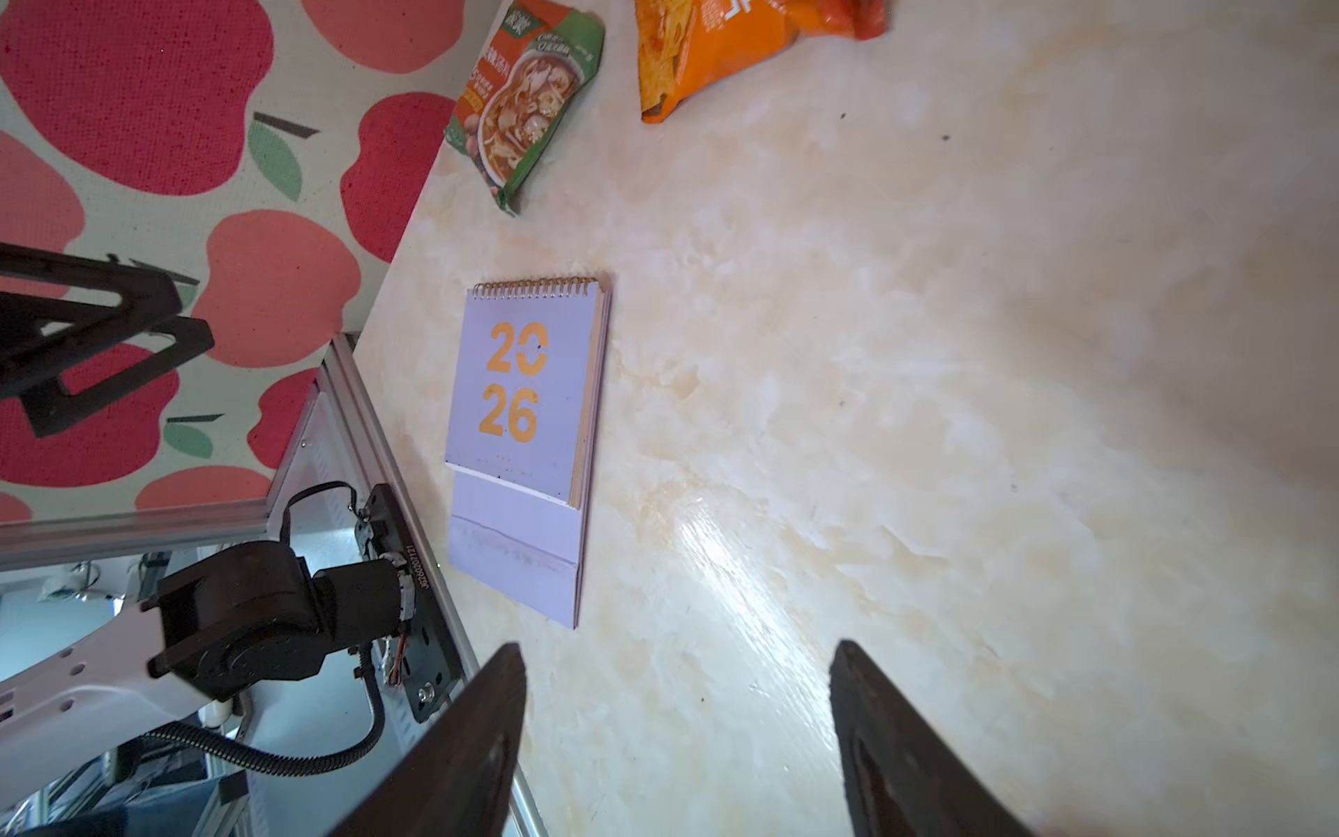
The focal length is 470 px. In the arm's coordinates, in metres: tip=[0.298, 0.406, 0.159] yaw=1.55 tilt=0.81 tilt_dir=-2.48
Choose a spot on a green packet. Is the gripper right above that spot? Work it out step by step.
Green packet: at (541, 59)
Where the gripper would land: (849, 562)
Error right in the image ~ -0.202 m
Error up in the image ~ 0.320 m
Image right, in the arm's axes = (cos(yaw), sin(yaw)) = (cos(1.55), sin(1.55)) = (0.021, 1.000)
Image up, in the arm's axes = (-sin(yaw), cos(yaw)) = (-1.000, 0.021)
Move = error right * image right + error up * image up = -0.202 * (0.021, 1.000) + 0.320 * (-1.000, 0.021) = (-0.324, -0.195) m
Target = tip + move = (0.298, 0.406) + (-0.324, -0.195) = (-0.026, 0.211) m
Distance to move = sqrt((-0.324)**2 + (-0.195)**2) = 0.378 m
Lined up (within 0.02 m)? 0.378 >= 0.02, so no
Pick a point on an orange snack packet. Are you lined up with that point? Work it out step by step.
Orange snack packet: at (699, 39)
Where the gripper would land: (849, 562)
Error right in the image ~ -0.057 m
Error up in the image ~ 0.248 m
Image right, in the arm's axes = (cos(yaw), sin(yaw)) = (cos(1.55), sin(1.55)) = (0.021, 1.000)
Image up, in the arm's axes = (-sin(yaw), cos(yaw)) = (-1.000, 0.021)
Move = error right * image right + error up * image up = -0.057 * (0.021, 1.000) + 0.248 * (-1.000, 0.021) = (-0.249, -0.052) m
Target = tip + move = (0.298, 0.406) + (-0.249, -0.052) = (0.049, 0.354) m
Distance to move = sqrt((-0.249)**2 + (-0.052)**2) = 0.254 m
Lined up (within 0.02 m)? 0.254 >= 0.02, so no
